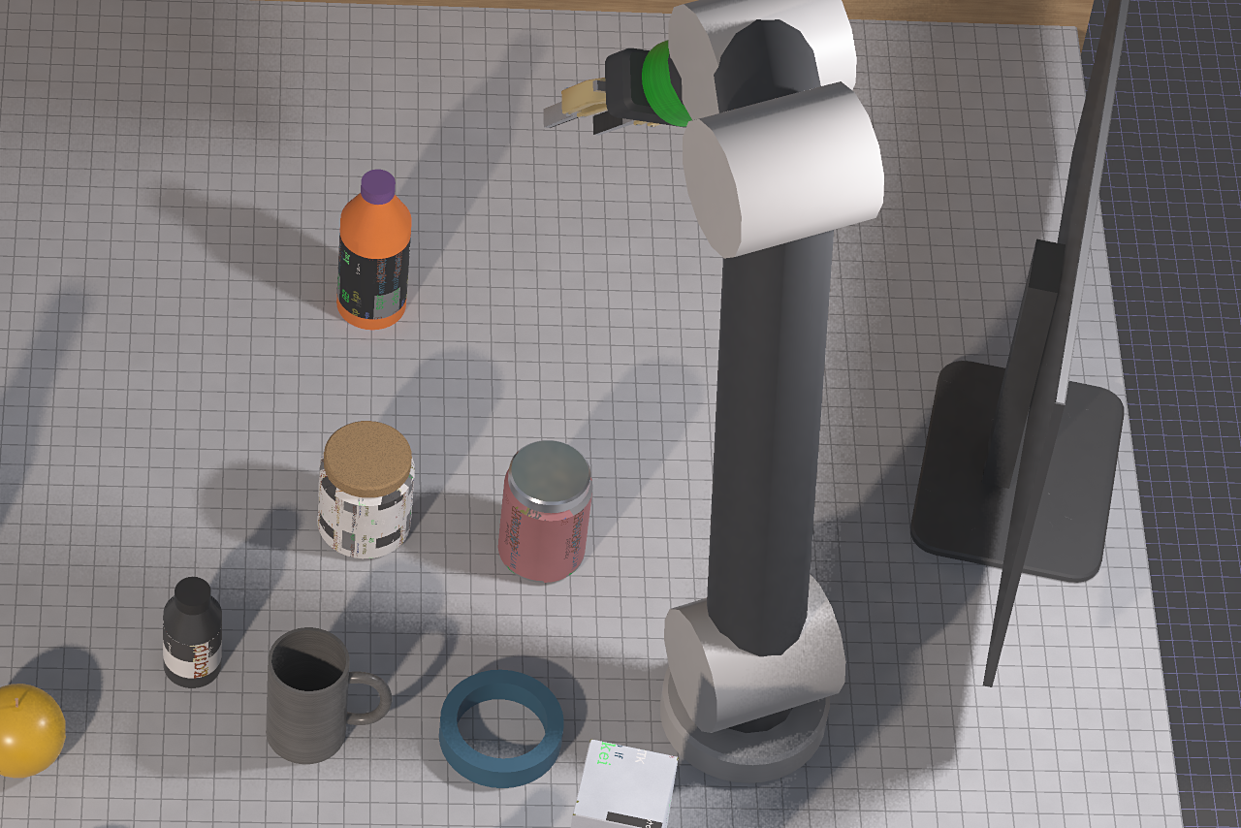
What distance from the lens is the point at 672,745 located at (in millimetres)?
3677

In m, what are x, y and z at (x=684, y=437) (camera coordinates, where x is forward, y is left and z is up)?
(3.888, -0.057, -0.021)

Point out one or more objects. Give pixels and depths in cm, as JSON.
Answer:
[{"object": "bottle", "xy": [373, 254], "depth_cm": 385.3}, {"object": "mug", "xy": [313, 695], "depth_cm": 356.3}]

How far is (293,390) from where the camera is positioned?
388.5 cm

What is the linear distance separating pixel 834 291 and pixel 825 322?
647 mm

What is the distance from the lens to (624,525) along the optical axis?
3.822 metres

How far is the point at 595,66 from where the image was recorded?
163.67 inches

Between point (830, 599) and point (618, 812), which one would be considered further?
point (830, 599)

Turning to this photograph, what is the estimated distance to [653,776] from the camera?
341.2 centimetres

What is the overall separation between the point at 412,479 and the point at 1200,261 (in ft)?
4.993

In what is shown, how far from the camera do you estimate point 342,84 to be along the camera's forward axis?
411.7 cm

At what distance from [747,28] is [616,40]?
29.31 inches

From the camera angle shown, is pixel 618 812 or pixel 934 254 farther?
pixel 934 254

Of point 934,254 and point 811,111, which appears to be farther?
point 934,254

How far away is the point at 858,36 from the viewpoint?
165.73 inches

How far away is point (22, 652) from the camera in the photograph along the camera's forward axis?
3.688 metres

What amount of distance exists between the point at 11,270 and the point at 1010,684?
97.4 cm

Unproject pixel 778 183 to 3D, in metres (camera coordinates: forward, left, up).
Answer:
(3.216, -0.116, 0.169)
